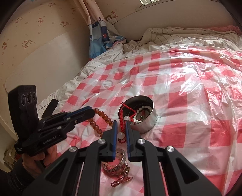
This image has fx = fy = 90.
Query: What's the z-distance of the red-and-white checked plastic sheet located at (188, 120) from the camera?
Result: 6.2 in
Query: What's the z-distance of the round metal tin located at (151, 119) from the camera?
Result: 8.0 in
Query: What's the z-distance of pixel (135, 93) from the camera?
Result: 13.5 in
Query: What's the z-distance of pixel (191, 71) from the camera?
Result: 10.3 in
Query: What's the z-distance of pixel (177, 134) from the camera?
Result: 6.2 in
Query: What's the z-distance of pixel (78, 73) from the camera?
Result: 26.2 in
